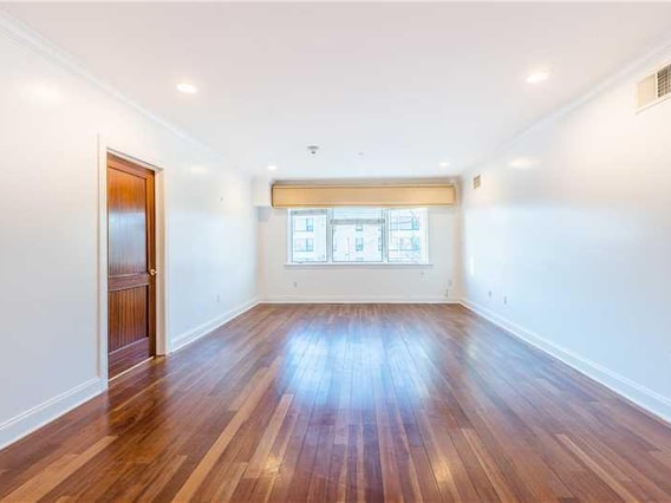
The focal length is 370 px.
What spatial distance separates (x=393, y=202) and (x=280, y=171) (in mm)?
2238

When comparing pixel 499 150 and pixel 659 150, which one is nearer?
pixel 659 150

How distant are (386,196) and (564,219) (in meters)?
3.89

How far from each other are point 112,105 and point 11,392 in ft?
7.32

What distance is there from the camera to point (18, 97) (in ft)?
7.47

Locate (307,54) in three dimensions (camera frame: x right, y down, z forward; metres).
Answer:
(-0.19, -1.34, 2.52)

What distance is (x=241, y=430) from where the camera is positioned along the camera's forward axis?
229 cm

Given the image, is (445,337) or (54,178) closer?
(54,178)

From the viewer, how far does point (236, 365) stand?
3.55m

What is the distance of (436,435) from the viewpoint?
86.0 inches

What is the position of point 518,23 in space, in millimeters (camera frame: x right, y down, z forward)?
(1076, -1346, 2145)

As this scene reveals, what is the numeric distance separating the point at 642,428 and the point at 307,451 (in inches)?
80.4

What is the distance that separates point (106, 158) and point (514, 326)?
4.76 metres

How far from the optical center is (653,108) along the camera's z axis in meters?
2.46

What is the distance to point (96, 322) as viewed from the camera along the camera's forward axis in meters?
2.88

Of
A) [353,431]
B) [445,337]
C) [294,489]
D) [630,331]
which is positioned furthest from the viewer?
[445,337]

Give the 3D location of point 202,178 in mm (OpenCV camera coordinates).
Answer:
(-1719, -943, 4822)

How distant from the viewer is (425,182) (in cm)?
711

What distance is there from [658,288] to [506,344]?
6.47 feet

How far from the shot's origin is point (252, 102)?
3333mm

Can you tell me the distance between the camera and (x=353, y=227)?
755 cm

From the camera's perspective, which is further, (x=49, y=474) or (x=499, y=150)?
(x=499, y=150)

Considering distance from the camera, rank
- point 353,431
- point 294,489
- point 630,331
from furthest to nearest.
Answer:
point 630,331, point 353,431, point 294,489
